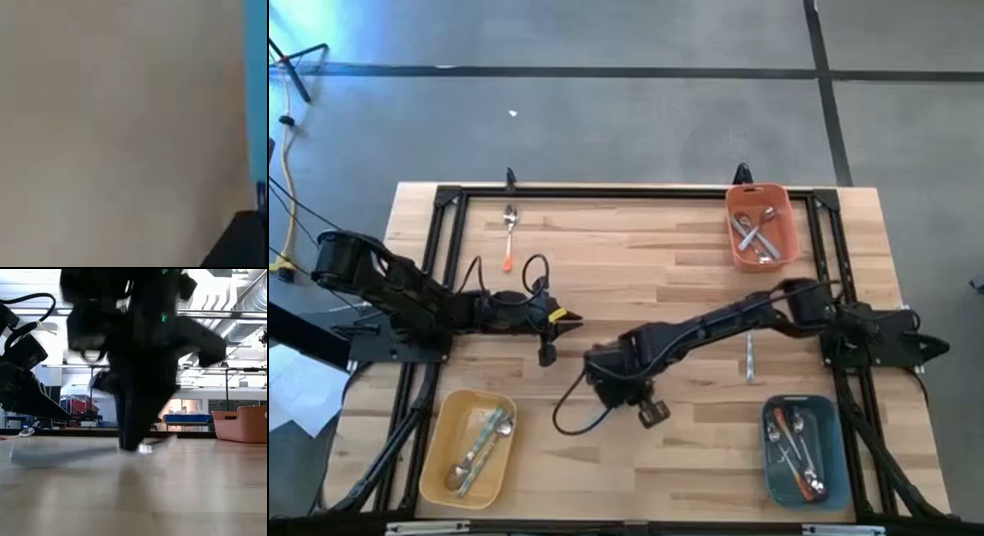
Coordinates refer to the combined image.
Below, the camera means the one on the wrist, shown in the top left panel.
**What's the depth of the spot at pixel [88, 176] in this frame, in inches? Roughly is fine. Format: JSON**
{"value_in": 5}

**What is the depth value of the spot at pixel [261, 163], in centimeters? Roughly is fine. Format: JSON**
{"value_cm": 11}

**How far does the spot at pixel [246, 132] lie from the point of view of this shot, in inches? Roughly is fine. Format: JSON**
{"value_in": 4}

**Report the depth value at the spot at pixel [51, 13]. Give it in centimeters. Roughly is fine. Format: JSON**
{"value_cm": 12}

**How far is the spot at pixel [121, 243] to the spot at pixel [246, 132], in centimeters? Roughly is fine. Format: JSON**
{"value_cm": 4}

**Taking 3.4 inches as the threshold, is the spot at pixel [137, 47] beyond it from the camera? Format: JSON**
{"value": true}

